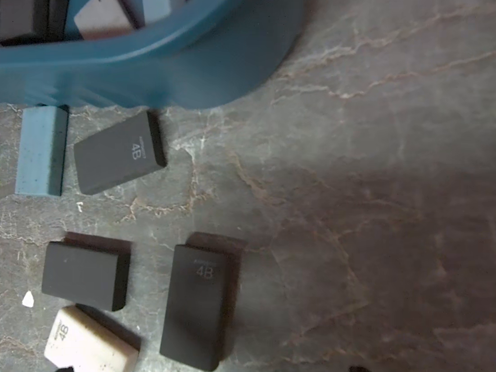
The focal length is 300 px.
**Question:** Jaw opening for the black eraser at (118, 154) in centimetres?
**Answer:** Roughly 2.6 cm.

**Question:** For the log: distance between the black eraser at (118, 154) and the blue eraser at (40, 150) in centimetres?
**Answer:** Roughly 5.1 cm.

